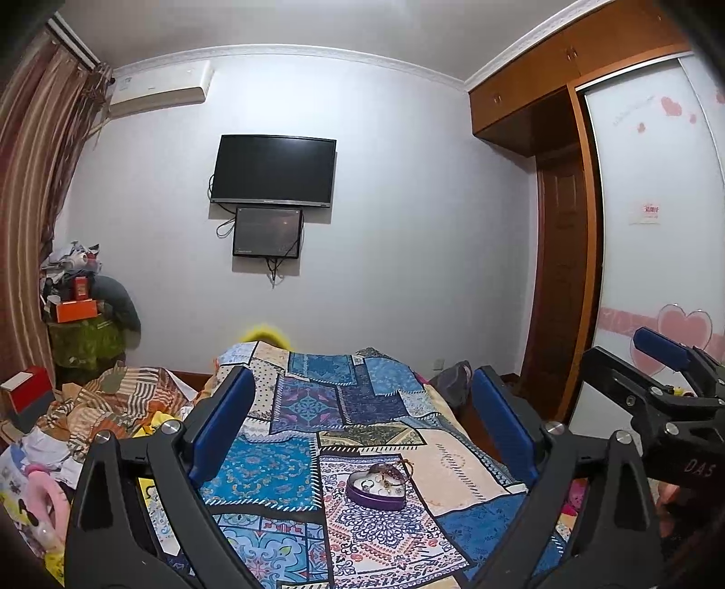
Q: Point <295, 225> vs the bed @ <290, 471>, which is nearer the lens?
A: bed @ <290, 471>
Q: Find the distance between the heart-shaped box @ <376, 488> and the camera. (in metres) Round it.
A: 0.4
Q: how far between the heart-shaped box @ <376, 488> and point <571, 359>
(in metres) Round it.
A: 1.9
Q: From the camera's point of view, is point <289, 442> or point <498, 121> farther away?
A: point <498, 121>
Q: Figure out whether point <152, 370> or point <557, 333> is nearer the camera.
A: point <152, 370>
